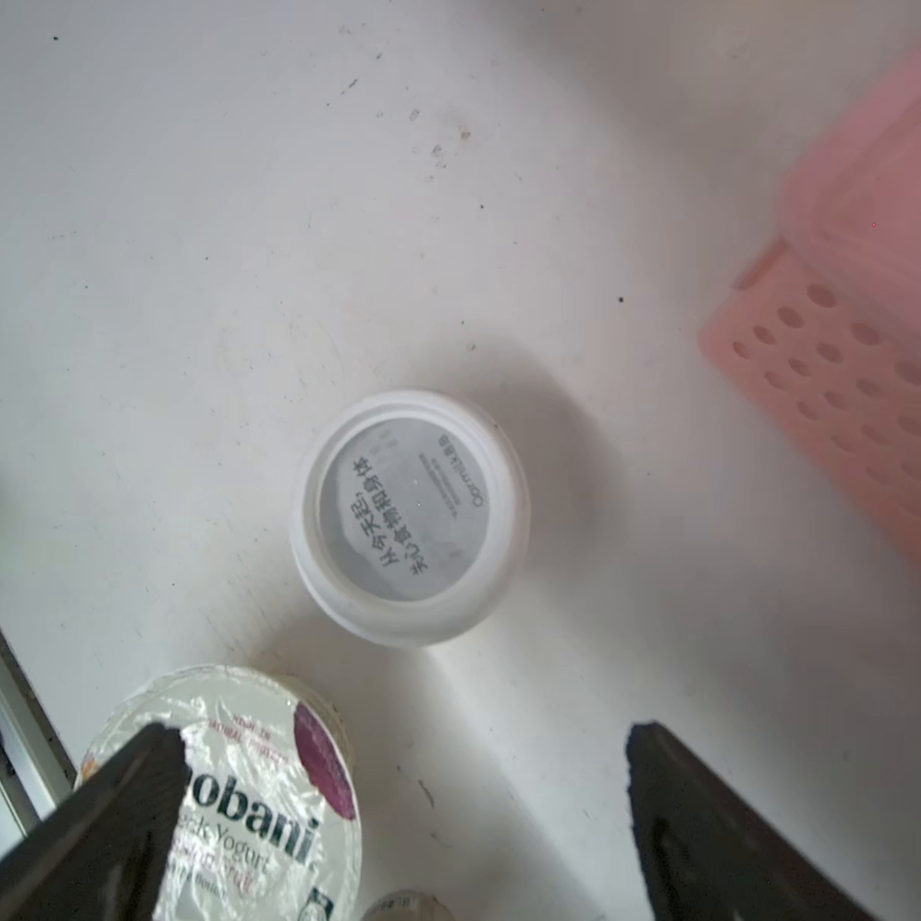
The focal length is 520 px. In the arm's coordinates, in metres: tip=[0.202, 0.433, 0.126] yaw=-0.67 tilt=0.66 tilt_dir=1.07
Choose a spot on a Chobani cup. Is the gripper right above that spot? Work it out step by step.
Chobani cup: pixel (269, 842)
Spot straight below the gripper: (429, 651)
Offset right in the picture ≈ -0.046 m
Offset up in the picture ≈ -0.045 m
Picture right, in the arm's axes = (cos(yaw), sin(yaw)) = (cos(-0.67), sin(-0.67)) = (0.784, -0.621)
Picture up, in the arm's axes = (-sin(yaw), cos(yaw)) = (0.621, 0.784)
Move = offset right * picture right + offset up * picture up = -0.046 * (0.784, -0.621) + (-0.045) * (0.621, 0.784) = (-0.064, -0.007) m
Target = tip + move = (0.202, 0.433) + (-0.064, -0.007) = (0.138, 0.426) m
Length of the move = sqrt((-0.064)^2 + (-0.007)^2) = 0.064 m
Lined up (within 0.02 m)? 0.064 >= 0.02, so no
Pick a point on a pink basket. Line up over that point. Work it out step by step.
Pink basket: pixel (831, 337)
Spot straight below the gripper: (429, 651)
Offset right in the picture ≈ 0.129 m
Offset up in the picture ≈ 0.098 m
Picture right, in the arm's axes = (cos(yaw), sin(yaw)) = (cos(-0.67), sin(-0.67)) = (0.784, -0.621)
Picture up, in the arm's axes = (-sin(yaw), cos(yaw)) = (0.621, 0.784)
Move = offset right * picture right + offset up * picture up = 0.129 * (0.784, -0.621) + 0.098 * (0.621, 0.784) = (0.162, -0.003) m
Target = tip + move = (0.202, 0.433) + (0.162, -0.003) = (0.364, 0.430) m
Length of the move = sqrt(0.162^2 + (-0.003)^2) = 0.162 m
Already lined up (within 0.02 m)? 0.162 >= 0.02, so no
